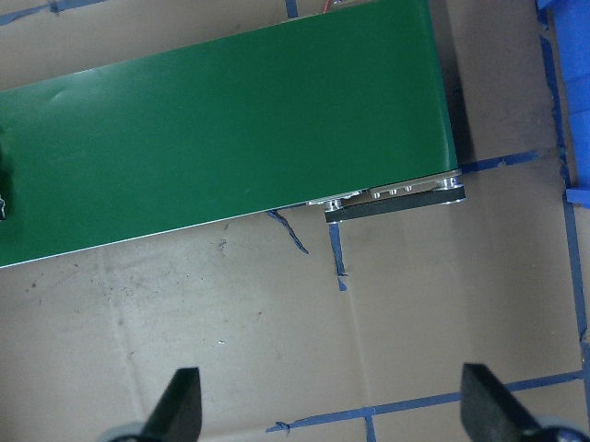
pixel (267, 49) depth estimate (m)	0.363
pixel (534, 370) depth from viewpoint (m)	0.459
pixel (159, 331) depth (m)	0.467
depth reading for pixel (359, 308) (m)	0.457
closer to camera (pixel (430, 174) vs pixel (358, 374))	pixel (430, 174)
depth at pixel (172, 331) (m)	0.467
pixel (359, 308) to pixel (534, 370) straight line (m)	0.201
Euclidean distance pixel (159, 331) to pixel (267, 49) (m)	0.312
